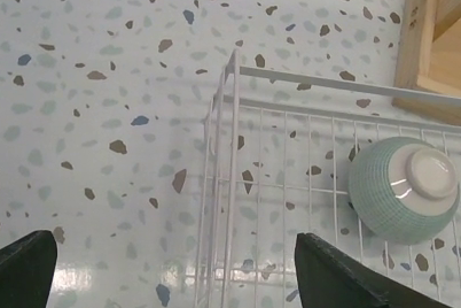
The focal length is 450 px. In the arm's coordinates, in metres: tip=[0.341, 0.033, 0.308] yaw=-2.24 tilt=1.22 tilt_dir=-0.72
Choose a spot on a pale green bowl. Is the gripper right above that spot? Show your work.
Pale green bowl: at (381, 210)
Where the gripper would land: (142, 304)
Error right in the picture ≈ 0.217 m
Error up in the picture ≈ 0.082 m
Picture right, in the arm's axes = (cos(yaw), sin(yaw)) = (cos(-2.24), sin(-2.24)) = (-0.620, -0.784)
Picture up, in the arm's axes = (-sin(yaw), cos(yaw)) = (0.784, -0.620)
Move = error right · picture right + error up · picture up = 0.217 · (-0.620, -0.784) + 0.082 · (0.784, -0.620) = (-0.070, -0.221) m
Goal = tip + move = (0.341, 0.033) + (-0.070, -0.221) = (0.271, -0.188) m
Distance to move = √((-0.070)² + (-0.221)²) = 0.232 m
Lined up (within 0.02 m)? 0.232 ≥ 0.02, so no
